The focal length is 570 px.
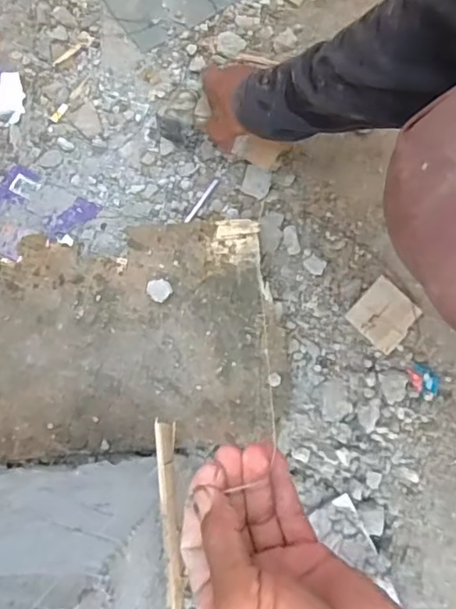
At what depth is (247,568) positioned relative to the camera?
1.034ft

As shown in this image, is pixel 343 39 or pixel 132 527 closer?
pixel 132 527

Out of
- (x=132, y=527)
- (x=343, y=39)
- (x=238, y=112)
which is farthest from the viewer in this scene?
(x=238, y=112)

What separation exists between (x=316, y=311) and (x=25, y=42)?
52.8 centimetres

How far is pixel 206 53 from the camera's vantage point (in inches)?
28.31

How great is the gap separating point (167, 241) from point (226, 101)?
171 mm

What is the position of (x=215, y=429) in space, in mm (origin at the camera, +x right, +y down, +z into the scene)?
(-14, 130, 633)

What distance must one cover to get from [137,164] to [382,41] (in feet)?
1.227

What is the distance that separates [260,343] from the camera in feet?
2.095

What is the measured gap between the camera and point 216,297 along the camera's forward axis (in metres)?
0.642

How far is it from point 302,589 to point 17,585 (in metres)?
0.138

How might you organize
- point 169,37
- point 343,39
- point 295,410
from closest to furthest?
point 343,39 → point 295,410 → point 169,37

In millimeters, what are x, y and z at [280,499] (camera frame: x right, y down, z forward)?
(33, 121, 384)

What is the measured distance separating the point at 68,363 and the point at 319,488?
0.979ft

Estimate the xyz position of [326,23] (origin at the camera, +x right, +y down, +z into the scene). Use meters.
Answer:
(0.133, -0.375, 0.721)

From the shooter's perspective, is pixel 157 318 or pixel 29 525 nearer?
pixel 29 525

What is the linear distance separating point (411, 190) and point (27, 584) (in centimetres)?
26.3

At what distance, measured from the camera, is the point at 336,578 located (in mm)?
333

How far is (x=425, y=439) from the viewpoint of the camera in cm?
64.4

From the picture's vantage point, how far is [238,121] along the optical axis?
0.598 meters

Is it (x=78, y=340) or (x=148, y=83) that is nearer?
(x=78, y=340)

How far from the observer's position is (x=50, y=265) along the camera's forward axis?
64.6cm

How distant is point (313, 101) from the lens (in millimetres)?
498
